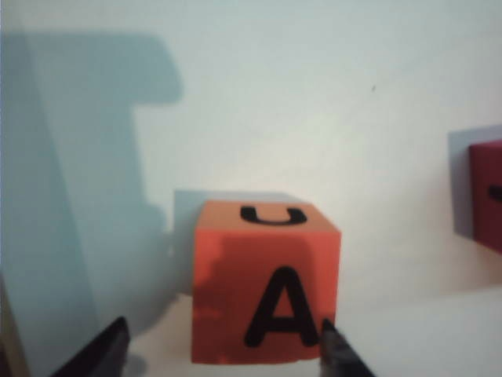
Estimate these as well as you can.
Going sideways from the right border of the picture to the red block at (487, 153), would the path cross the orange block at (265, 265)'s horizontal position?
no
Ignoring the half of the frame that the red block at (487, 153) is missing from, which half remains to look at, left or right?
right
